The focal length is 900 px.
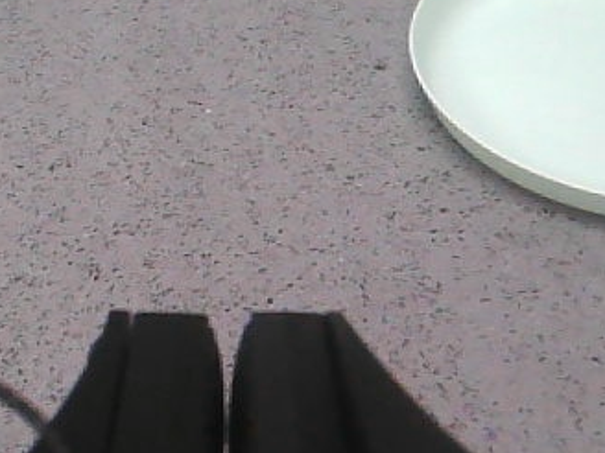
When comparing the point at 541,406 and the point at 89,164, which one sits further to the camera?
the point at 89,164

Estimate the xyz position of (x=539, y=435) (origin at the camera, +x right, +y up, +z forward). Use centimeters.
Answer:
(6.9, -6.1, 27.7)

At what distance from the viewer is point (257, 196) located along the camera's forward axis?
349mm

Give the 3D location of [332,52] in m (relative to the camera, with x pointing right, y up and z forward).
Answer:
(0.014, 0.079, 0.409)

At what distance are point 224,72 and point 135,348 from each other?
31.0 cm

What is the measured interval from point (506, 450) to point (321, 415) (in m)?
0.192

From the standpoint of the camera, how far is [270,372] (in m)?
0.103

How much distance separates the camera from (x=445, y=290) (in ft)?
1.031

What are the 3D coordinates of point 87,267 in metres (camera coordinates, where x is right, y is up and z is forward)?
(-0.079, -0.015, 0.328)

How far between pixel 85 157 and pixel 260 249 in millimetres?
92

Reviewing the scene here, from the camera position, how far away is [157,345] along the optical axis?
0.106 metres

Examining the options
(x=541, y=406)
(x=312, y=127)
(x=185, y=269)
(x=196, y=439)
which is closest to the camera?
(x=196, y=439)

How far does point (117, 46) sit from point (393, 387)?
1.166 ft

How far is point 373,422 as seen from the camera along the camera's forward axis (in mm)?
89

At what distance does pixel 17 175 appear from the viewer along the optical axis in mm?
364

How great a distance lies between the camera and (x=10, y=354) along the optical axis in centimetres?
30.4

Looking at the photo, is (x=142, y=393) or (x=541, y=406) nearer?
(x=142, y=393)

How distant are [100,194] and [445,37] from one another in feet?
0.534

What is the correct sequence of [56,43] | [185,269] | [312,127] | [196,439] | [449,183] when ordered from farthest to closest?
[56,43] → [312,127] → [449,183] → [185,269] → [196,439]

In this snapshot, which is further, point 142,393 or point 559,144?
point 559,144

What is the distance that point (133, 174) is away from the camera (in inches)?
14.21

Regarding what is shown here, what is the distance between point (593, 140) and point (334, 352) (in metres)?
0.273

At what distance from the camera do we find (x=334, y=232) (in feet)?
1.096
